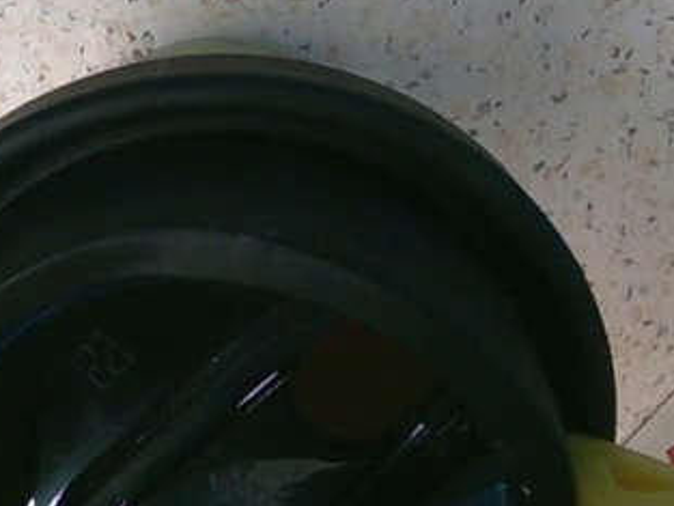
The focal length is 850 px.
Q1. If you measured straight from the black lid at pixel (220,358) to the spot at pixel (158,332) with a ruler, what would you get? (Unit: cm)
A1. 0.6 cm.

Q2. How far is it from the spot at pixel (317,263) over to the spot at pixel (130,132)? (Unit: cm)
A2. 2.4 cm.

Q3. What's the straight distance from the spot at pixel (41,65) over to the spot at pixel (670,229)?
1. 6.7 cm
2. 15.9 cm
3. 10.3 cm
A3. 2. 15.9 cm

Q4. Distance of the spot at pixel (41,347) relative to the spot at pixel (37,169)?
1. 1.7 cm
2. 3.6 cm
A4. 1. 1.7 cm

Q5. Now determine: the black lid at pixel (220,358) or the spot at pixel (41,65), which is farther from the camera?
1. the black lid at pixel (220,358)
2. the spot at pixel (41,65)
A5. 2. the spot at pixel (41,65)

